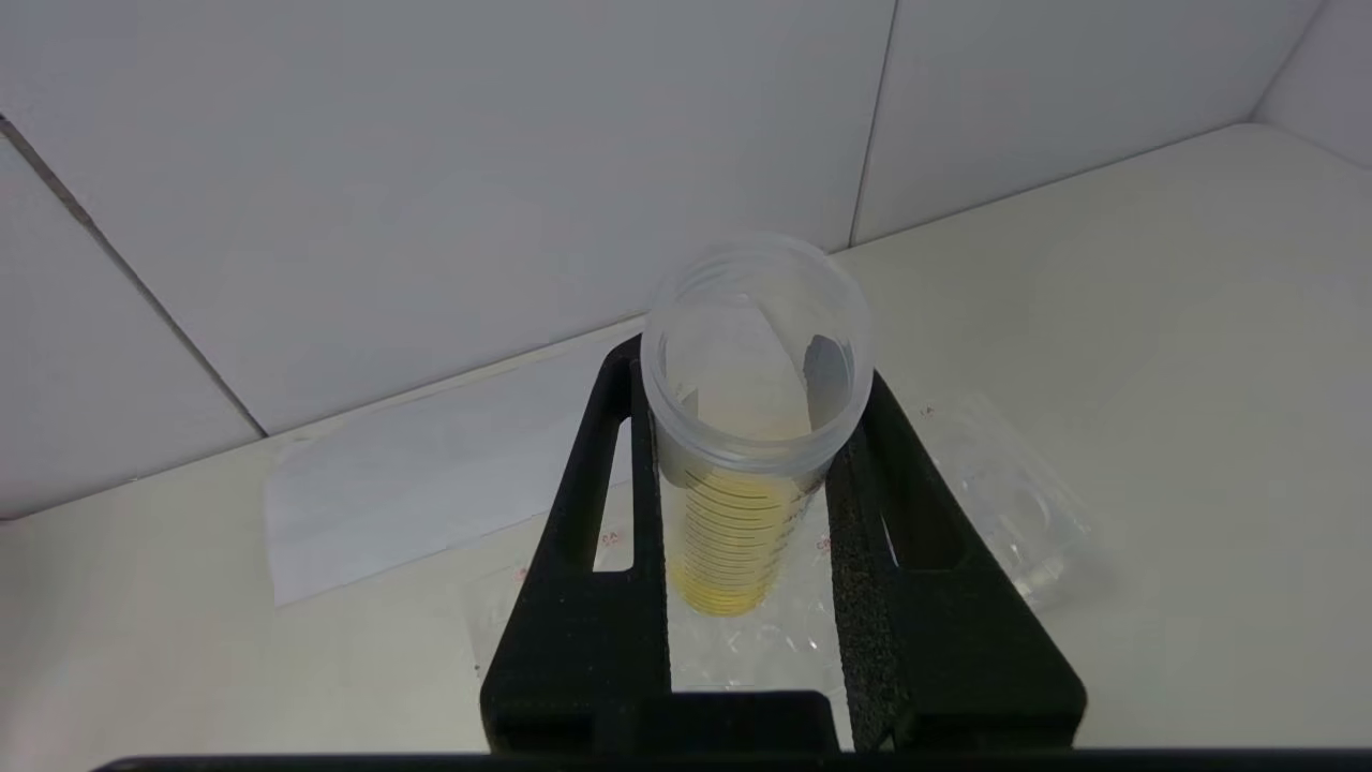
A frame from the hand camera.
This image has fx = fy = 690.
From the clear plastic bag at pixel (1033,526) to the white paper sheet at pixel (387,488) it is 340 mm.
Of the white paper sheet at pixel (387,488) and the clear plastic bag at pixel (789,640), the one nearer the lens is the clear plastic bag.
